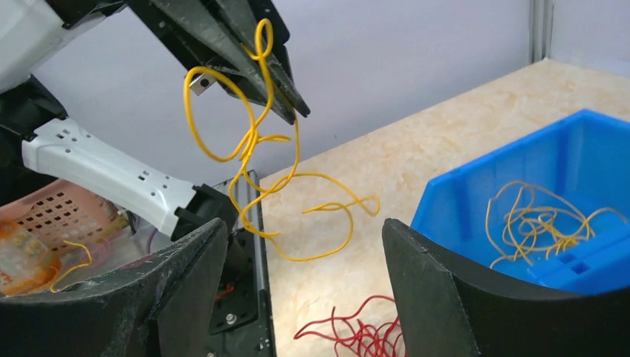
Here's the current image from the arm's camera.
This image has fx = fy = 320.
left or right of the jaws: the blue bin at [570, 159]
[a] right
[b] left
a
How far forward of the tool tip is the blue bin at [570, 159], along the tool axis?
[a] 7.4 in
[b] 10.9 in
a
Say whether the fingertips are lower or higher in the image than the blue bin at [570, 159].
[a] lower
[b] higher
a
